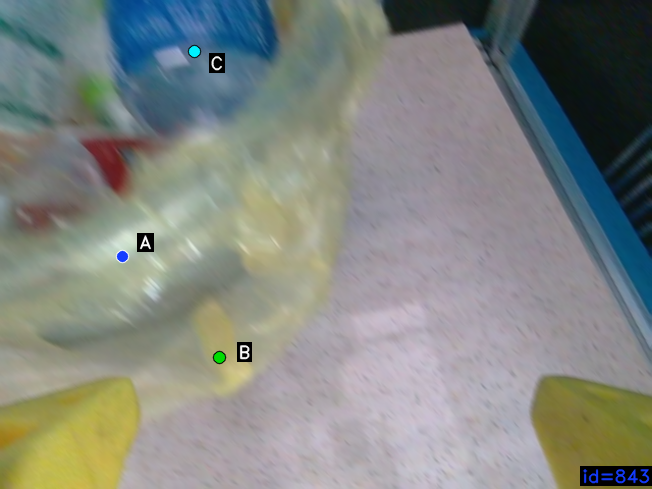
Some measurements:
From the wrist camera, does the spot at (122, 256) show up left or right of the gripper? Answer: Left for the spot at (122, 256).
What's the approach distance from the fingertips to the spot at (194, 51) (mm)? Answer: That'd be 86 mm.
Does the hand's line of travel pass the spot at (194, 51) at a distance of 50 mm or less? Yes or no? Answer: no
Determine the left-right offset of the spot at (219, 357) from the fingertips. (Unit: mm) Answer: Should be 42 mm left.
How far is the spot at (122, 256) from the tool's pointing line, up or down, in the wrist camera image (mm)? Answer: I'd say 25 mm up.
